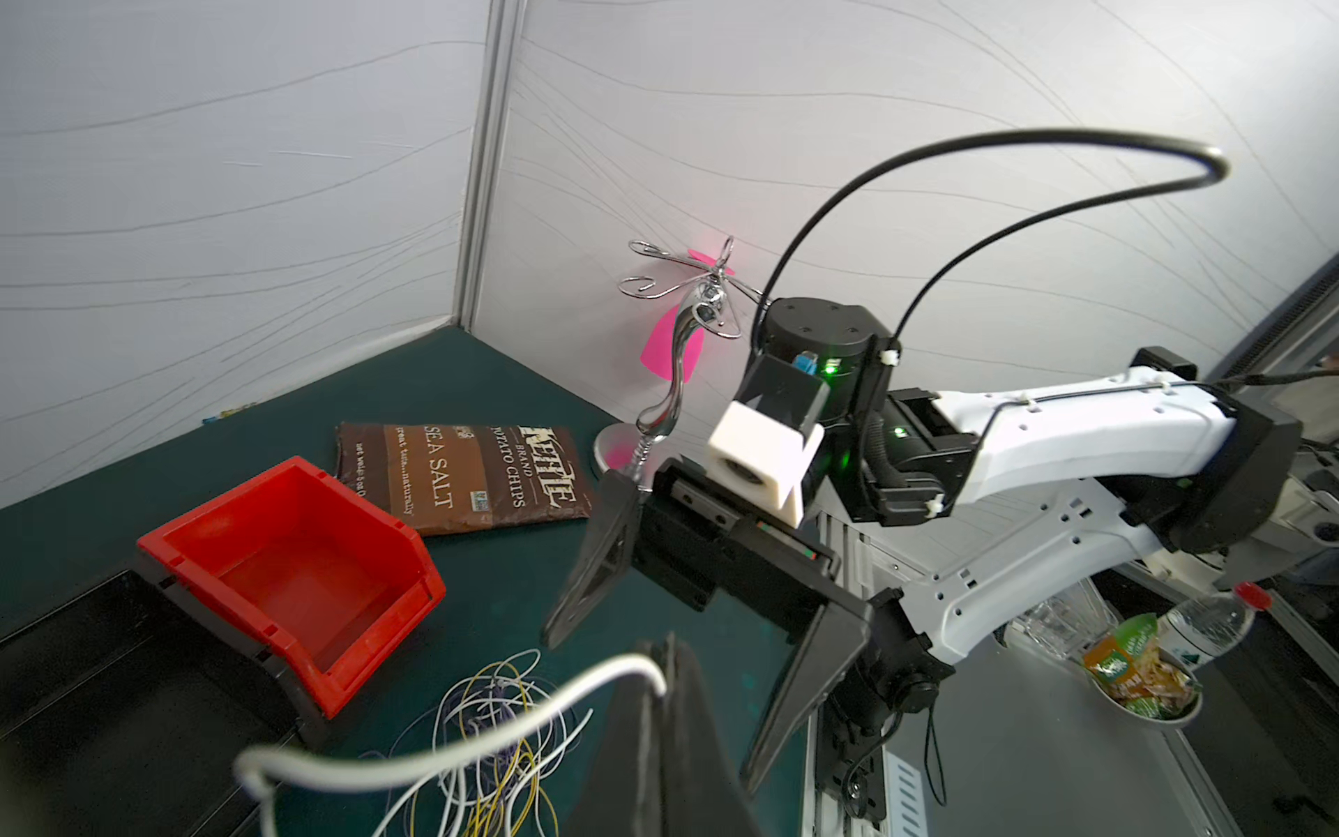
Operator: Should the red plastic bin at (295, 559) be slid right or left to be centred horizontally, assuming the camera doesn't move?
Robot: right
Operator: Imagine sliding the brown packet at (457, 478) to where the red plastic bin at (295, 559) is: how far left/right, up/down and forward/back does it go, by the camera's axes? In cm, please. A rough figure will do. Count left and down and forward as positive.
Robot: 10, 5, -11
